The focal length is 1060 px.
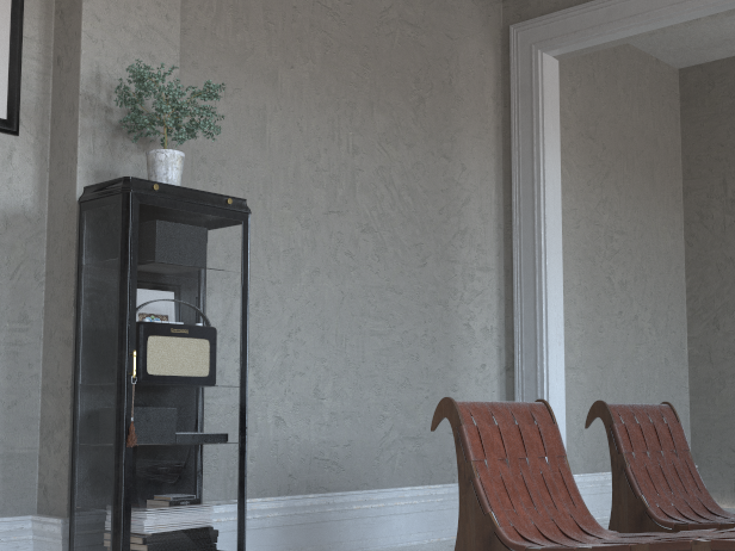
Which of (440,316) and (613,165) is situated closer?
(440,316)

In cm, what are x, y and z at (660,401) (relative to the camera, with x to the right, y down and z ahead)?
(208, 90, 757)

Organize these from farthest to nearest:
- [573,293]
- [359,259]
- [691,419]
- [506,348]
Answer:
[691,419], [573,293], [506,348], [359,259]

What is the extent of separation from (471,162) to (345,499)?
7.03ft

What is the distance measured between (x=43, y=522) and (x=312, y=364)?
1605 millimetres

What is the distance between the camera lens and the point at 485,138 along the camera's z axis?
20.4 ft

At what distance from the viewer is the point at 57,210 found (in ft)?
13.0

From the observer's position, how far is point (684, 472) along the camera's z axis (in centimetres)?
383

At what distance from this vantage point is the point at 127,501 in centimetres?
344

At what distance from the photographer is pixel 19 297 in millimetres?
3895

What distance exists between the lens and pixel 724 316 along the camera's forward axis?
778 centimetres

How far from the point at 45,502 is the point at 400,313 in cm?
225

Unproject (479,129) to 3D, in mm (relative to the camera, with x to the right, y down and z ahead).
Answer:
(647, -850, 6185)

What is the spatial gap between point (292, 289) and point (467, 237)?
142 cm

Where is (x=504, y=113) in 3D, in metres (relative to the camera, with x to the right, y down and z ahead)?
(0.82, -0.97, 6.38)

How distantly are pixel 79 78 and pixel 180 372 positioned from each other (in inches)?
47.2

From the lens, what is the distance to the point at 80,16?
3.98 meters

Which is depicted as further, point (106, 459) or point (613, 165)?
point (613, 165)

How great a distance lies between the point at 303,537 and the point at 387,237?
1.59 metres

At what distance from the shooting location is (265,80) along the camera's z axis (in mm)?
4937

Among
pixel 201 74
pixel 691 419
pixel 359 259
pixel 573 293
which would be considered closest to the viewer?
pixel 201 74

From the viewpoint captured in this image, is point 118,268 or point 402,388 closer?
point 118,268

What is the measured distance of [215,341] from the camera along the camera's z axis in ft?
12.4
